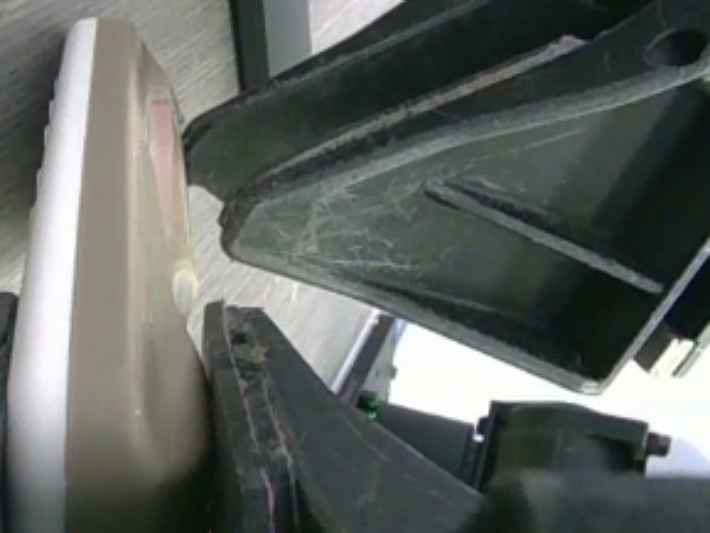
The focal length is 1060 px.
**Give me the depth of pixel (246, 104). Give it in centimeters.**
19.9 cm

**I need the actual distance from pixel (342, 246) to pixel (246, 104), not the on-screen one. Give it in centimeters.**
3.4 cm

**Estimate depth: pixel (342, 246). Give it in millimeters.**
187 mm

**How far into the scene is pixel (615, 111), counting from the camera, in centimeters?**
19.4 cm

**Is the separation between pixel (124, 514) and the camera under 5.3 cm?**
no

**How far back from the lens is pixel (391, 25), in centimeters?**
21.0 cm

